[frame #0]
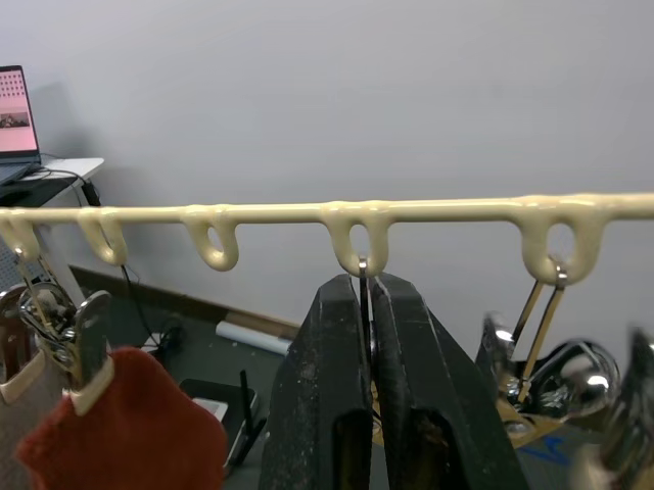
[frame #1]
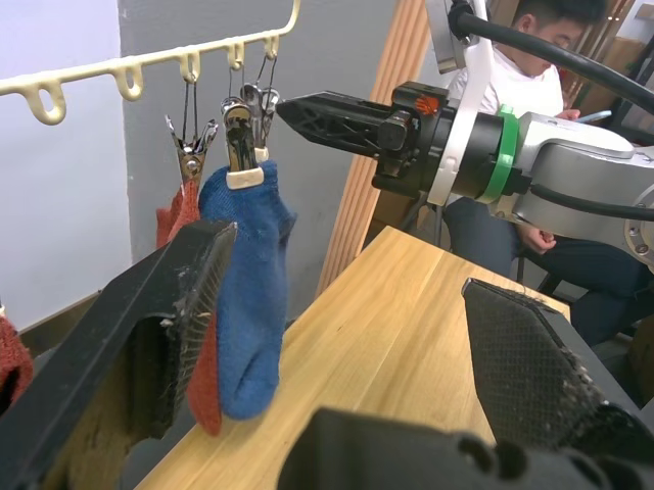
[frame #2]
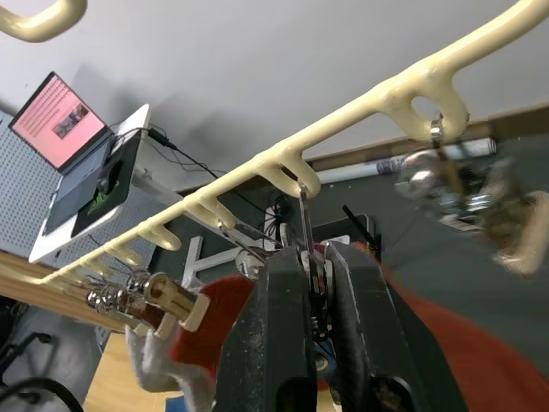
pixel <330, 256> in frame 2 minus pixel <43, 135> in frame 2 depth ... -121.9 centimeters
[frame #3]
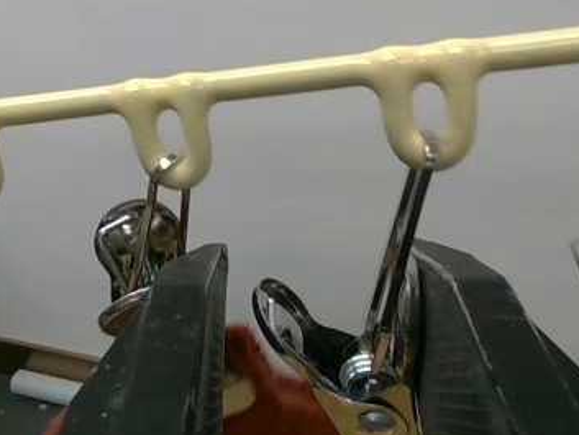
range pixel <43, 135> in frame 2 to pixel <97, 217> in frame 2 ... 49.5 centimeters
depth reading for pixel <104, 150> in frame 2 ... 120.0 centimeters
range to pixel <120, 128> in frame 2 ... 121.3 centimeters
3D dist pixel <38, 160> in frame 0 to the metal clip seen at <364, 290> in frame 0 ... 117.0 centimeters
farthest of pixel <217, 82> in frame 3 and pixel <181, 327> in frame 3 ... pixel <217, 82> in frame 3
